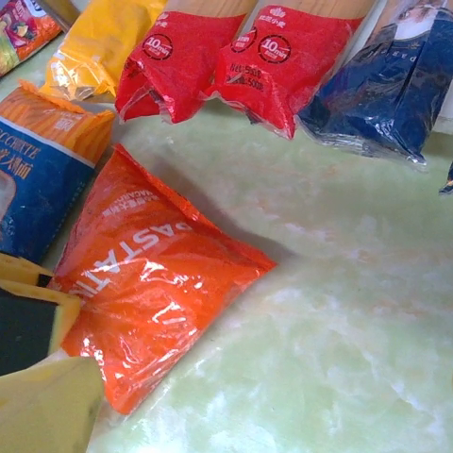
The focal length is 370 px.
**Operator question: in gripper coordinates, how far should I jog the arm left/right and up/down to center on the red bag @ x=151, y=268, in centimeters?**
To line the gripper up with the red bag @ x=151, y=268 in its own frame, it should move 8.1 cm left and 5.5 cm down.

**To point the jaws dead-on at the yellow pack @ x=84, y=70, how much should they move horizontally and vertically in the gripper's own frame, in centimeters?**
You'd move 14.8 cm left and 6.4 cm up.

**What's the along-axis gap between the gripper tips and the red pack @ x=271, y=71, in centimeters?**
17.9 cm forward.

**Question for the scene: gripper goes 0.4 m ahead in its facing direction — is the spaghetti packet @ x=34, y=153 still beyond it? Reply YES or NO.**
NO

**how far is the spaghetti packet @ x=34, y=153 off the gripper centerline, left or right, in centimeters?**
It's 22.5 cm left.

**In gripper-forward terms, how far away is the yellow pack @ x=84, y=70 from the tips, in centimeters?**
About 24.1 cm along the axis.

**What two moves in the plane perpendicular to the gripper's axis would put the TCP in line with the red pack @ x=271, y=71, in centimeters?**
It's 0.2 cm left and 6.5 cm up in the gripper's frame.

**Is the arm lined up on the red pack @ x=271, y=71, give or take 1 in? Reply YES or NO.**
NO

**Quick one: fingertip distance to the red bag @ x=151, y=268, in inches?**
The red bag @ x=151, y=268 is 6.8 in away.

